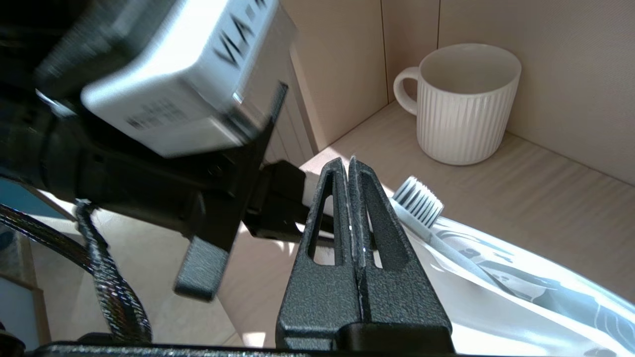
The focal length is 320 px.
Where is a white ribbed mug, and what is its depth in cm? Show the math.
Location: (466, 75)
Edges: (434, 159), (467, 43)
Size in pixels = √((467 − 434)² + (159 − 43)²) = 121 px
Real size ≈ 12.1 cm
Distance = focal length × real size / size in pixels = 320 × 12.1 / 121 = 32.0 cm
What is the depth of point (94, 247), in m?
0.129
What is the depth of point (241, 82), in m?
0.066
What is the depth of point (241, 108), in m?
0.066
